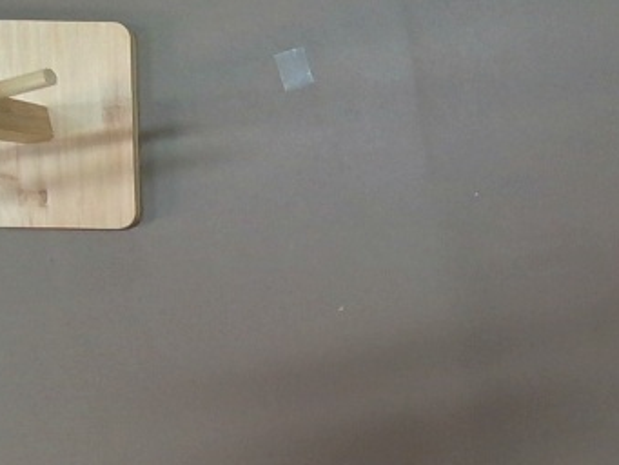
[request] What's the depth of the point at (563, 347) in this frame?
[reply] 55.5 cm
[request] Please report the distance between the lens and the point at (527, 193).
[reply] 55.1 cm
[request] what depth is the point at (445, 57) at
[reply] 55.2 cm
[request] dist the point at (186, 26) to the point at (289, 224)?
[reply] 17.2 cm
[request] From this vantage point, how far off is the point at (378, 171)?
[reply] 56.4 cm
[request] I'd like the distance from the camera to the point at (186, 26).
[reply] 57.5 cm
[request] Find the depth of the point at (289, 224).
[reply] 57.5 cm
